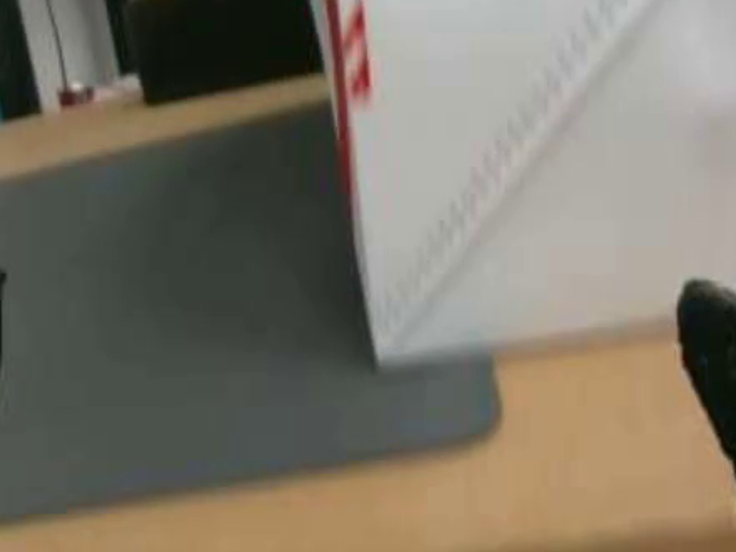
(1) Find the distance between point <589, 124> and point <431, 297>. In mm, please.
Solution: 61 mm.
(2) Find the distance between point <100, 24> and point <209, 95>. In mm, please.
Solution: 746 mm.
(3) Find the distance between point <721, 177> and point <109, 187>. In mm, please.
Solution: 395 mm.
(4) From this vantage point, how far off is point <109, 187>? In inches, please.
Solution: 20.8 in.
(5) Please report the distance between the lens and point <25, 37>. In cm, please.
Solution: 103.6 cm.
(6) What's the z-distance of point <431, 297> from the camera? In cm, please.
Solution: 25.9 cm.
